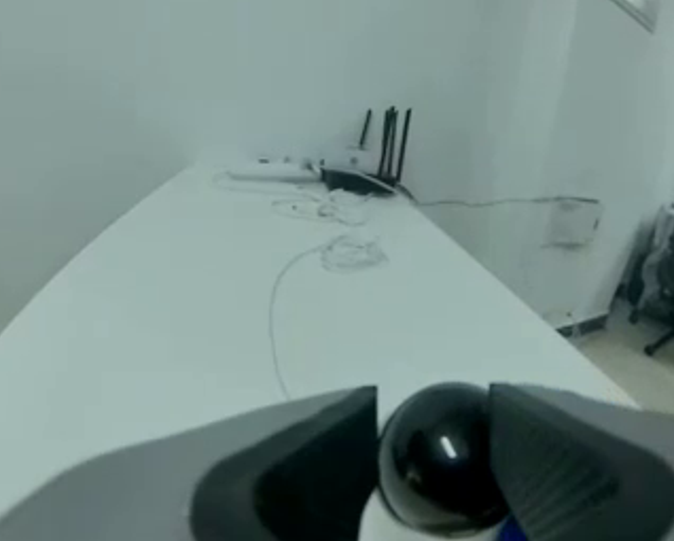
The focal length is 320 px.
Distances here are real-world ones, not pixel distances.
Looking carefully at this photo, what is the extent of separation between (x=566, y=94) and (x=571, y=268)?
704 millimetres

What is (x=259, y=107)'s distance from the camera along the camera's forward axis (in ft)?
2.72

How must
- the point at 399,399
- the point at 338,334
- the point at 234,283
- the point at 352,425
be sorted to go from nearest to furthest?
the point at 352,425 → the point at 399,399 → the point at 338,334 → the point at 234,283

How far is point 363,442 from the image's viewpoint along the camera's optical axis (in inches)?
4.27

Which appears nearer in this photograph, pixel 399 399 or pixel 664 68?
pixel 399 399

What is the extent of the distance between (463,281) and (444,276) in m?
0.03

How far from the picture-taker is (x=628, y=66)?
68.5 cm

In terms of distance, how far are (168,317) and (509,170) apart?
3.472 feet

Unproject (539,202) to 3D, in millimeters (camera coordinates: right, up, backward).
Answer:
(664, 219, -897)

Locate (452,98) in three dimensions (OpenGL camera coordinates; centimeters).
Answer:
(35.1, 55.1, -87.8)

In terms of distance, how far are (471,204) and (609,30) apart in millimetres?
802

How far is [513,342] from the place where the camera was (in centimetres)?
30.5

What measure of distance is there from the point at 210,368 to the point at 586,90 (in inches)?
47.09

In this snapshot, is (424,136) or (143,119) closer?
(143,119)

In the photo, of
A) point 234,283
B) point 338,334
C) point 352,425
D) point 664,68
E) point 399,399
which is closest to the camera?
point 352,425

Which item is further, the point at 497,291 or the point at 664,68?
the point at 664,68

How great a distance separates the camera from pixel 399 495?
10.5 centimetres

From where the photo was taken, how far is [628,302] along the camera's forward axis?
1410 mm

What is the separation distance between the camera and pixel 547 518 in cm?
6.8

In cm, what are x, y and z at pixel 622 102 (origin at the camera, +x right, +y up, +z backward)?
(100.2, 59.9, -75.2)

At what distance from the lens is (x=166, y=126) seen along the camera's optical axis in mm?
806

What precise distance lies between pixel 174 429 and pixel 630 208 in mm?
1635

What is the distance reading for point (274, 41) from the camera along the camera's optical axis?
74.6 cm
